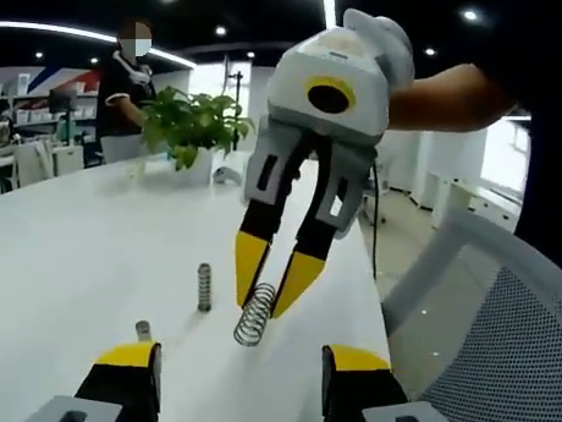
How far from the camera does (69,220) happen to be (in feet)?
1.408

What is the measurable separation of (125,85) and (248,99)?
4089 millimetres

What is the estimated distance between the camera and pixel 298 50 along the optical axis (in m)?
0.110

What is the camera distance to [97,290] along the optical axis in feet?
0.831

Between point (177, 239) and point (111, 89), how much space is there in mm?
1133

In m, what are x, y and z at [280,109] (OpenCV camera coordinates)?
(0.001, -0.062, 0.150)

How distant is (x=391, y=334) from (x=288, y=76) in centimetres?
33.0

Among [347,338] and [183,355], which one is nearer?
[183,355]

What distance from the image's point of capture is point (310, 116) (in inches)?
5.77

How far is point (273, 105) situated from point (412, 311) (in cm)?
29.5

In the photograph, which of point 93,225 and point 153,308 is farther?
point 93,225

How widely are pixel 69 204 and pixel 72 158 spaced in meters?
2.456

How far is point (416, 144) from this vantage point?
482.4 cm

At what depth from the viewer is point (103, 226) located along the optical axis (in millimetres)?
427

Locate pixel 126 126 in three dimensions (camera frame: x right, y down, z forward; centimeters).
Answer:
(-79.3, -45.8, 112.6)

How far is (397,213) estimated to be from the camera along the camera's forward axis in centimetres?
412.1

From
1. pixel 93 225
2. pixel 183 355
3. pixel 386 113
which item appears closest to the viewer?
pixel 386 113

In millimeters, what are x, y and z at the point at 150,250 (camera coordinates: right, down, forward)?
(-209, 62, 375)

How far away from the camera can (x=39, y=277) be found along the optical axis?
0.238 meters

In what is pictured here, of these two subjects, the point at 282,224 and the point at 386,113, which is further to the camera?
the point at 282,224

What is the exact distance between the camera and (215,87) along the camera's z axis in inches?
187.29

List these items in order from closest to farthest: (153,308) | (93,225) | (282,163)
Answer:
(282,163) < (153,308) < (93,225)

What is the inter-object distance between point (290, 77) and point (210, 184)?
2.482 feet
